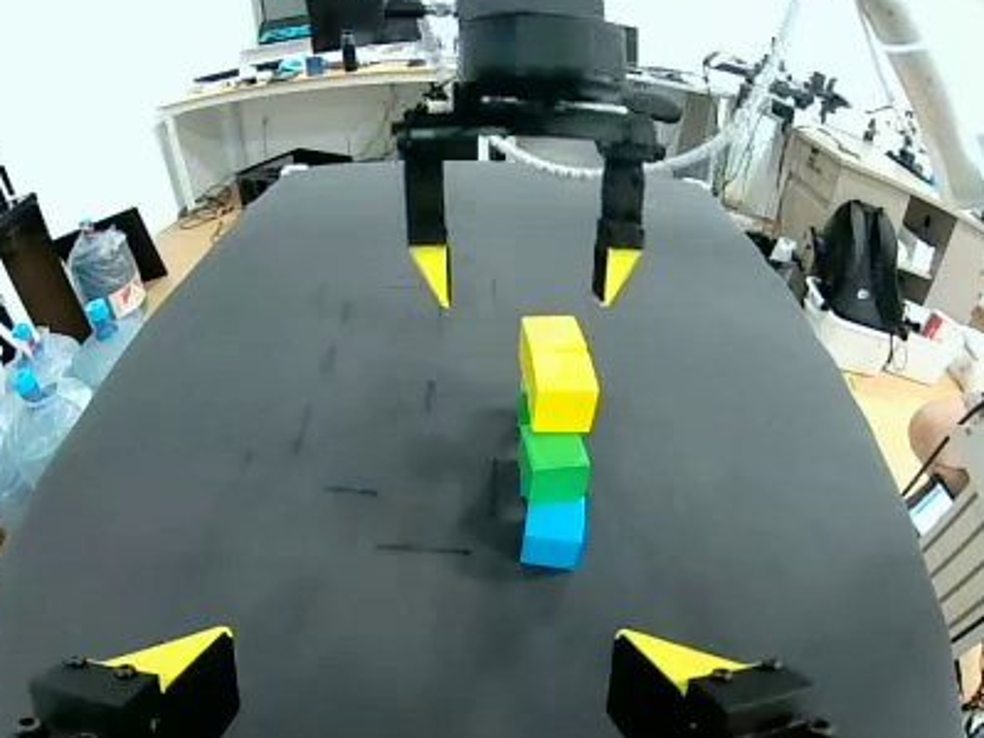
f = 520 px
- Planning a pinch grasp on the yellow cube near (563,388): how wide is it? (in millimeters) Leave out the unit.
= 34
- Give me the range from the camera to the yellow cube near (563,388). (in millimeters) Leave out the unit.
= 237
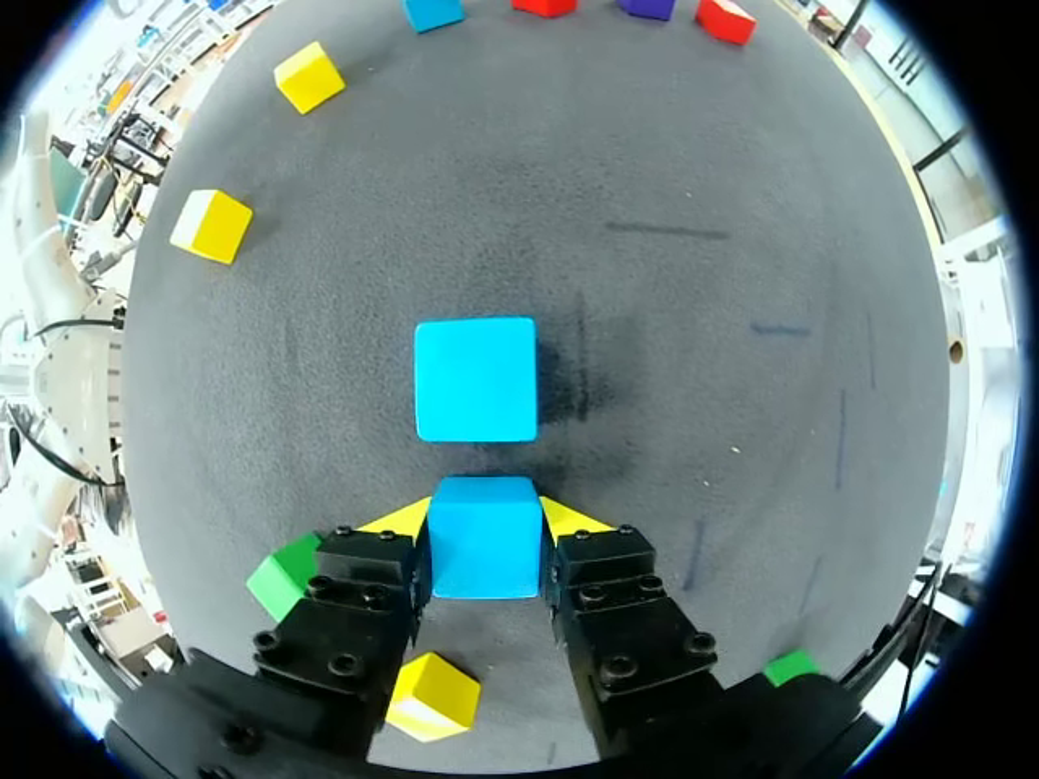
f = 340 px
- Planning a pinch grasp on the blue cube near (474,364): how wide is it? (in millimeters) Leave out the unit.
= 29
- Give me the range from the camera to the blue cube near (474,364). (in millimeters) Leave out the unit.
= 82
